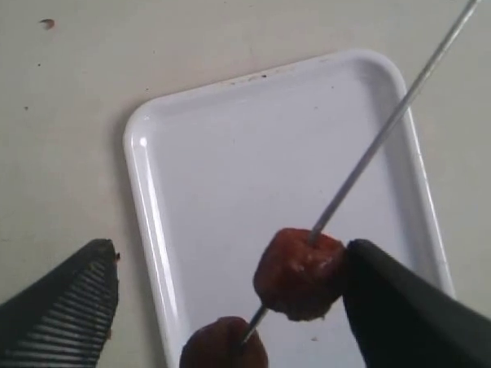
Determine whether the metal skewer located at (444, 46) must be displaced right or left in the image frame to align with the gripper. left
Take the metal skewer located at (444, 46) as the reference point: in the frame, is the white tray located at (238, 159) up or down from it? down
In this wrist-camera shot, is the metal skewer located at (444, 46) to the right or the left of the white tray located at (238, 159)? right
